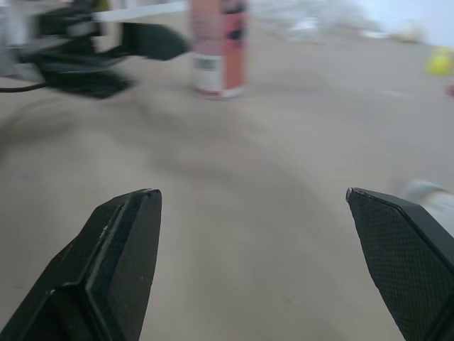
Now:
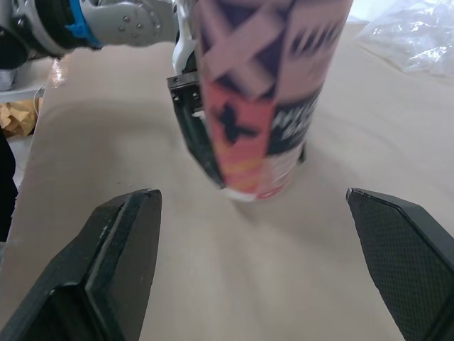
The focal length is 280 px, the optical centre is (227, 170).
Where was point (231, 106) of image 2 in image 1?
moved
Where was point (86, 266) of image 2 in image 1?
on the gripper
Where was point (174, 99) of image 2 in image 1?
moved
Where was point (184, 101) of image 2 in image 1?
moved
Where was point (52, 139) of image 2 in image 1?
out of view
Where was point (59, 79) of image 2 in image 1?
out of view
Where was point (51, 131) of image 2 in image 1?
out of view
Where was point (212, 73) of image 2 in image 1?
moved
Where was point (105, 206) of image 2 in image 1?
on the gripper
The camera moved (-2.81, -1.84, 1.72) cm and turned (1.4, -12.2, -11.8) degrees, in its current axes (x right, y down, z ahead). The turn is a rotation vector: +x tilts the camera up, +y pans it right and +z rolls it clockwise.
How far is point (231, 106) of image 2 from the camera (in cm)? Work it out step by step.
In image 1: it moved, so can't triangulate
Depth by eye ≈ 13.3 cm
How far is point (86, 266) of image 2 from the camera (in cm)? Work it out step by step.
In image 1: it moves with the camera, so can't triangulate
Depth by eye ≈ 5.7 cm
